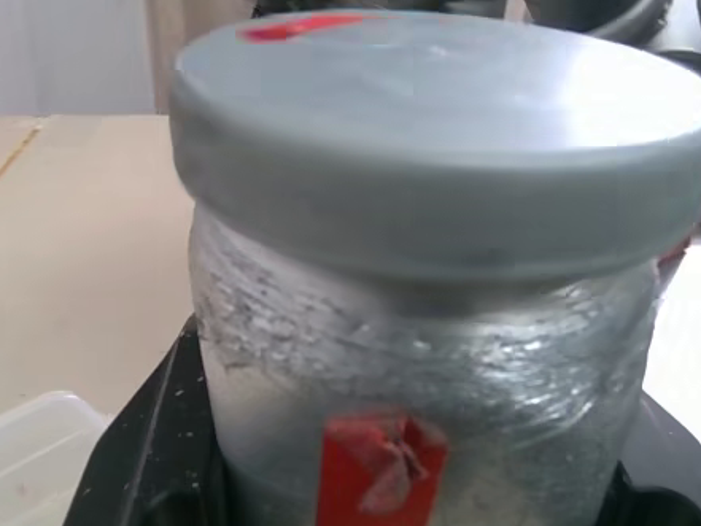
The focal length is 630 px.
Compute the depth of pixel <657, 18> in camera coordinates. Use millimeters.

About 301 mm.

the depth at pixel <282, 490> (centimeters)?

About 5.9 cm.

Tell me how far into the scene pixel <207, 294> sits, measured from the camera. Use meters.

About 0.058 m.

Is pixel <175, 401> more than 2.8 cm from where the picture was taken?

Yes.

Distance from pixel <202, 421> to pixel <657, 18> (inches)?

About 12.3 in.

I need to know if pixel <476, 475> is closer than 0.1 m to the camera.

Yes.

